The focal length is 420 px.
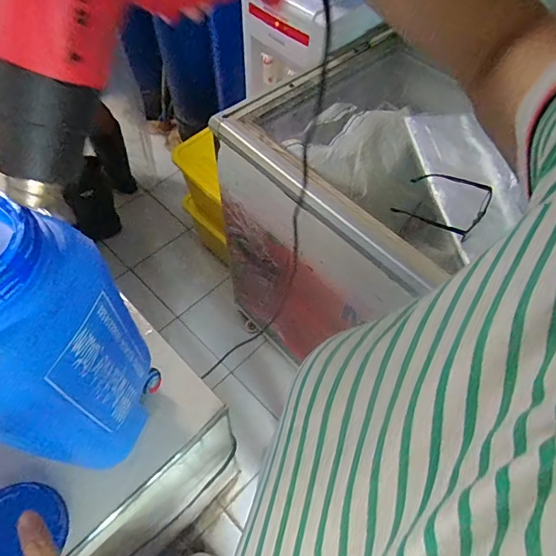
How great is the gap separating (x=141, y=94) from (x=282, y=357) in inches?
58.81

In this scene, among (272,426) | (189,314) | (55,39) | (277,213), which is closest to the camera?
(55,39)

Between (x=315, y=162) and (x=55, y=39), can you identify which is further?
(x=315, y=162)

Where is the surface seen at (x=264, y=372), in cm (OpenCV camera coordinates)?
(-4.9, 35.7, 159.6)

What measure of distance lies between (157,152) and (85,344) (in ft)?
7.311

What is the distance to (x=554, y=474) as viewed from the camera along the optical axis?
16.0 centimetres

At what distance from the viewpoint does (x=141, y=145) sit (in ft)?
6.798

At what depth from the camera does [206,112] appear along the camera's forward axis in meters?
2.103

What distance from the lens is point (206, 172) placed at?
57.53 inches

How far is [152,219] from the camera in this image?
2099 millimetres

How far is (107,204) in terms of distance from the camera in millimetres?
1955

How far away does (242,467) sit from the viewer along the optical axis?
1401 mm

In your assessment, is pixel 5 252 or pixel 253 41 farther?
pixel 253 41

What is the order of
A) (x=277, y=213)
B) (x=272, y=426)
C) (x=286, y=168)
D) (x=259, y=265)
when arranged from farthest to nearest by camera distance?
(x=272, y=426) → (x=259, y=265) → (x=277, y=213) → (x=286, y=168)

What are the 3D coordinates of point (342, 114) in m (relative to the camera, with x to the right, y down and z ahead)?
(0.156, -0.398, 1.028)

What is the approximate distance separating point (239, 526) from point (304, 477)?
123.7 cm

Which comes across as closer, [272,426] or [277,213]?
[277,213]

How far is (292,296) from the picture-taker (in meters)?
1.203

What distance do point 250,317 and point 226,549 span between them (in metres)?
0.770

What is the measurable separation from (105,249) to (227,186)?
1.066 m

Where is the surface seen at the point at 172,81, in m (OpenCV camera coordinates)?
(-0.495, -0.919, 1.979)

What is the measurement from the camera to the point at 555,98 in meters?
0.262

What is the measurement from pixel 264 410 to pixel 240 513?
334 millimetres
